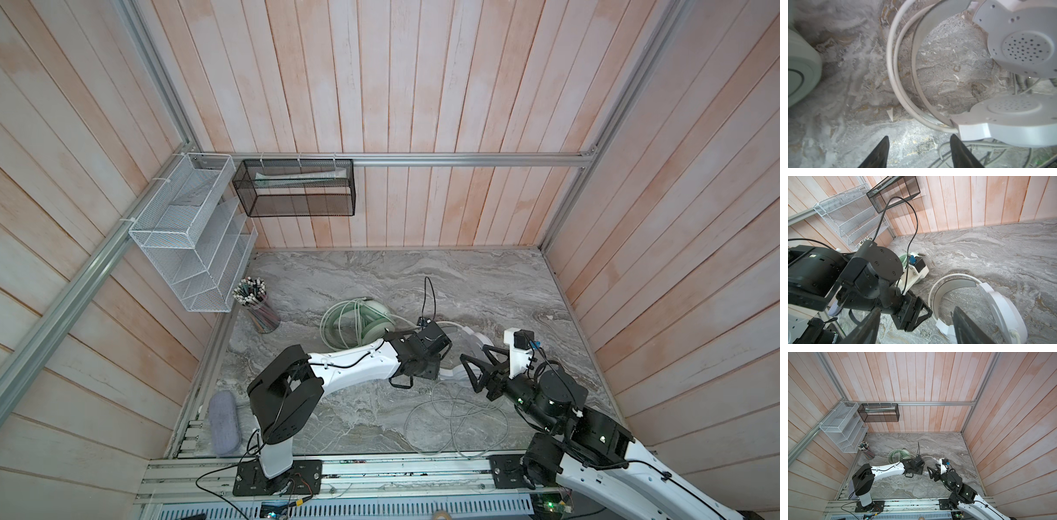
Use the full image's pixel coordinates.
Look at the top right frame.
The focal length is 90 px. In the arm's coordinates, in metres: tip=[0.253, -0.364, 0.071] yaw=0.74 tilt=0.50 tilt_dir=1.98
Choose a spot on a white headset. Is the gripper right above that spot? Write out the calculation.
White headset: pixel (1026, 49)
Where the gripper would land: (912, 119)
Offset right in the picture ≈ 0.143 m
Offset up in the picture ≈ 0.096 m
Picture right, in the arm's axes = (cos(yaw), sin(yaw)) = (cos(0.74), sin(0.74)) = (0.738, 0.674)
Picture up, in the arm's axes = (-sin(yaw), cos(yaw)) = (-0.674, 0.738)
Move = offset right * picture right + offset up * picture up = 0.143 * (0.738, 0.674) + 0.096 * (-0.674, 0.738) = (0.041, 0.167) m
Target = tip + move = (0.253, -0.364) + (0.041, 0.167) = (0.294, -0.197) m
Length of the move = sqrt(0.041^2 + 0.167^2) = 0.172 m
Lined up (within 0.02 m)? 0.172 >= 0.02, so no
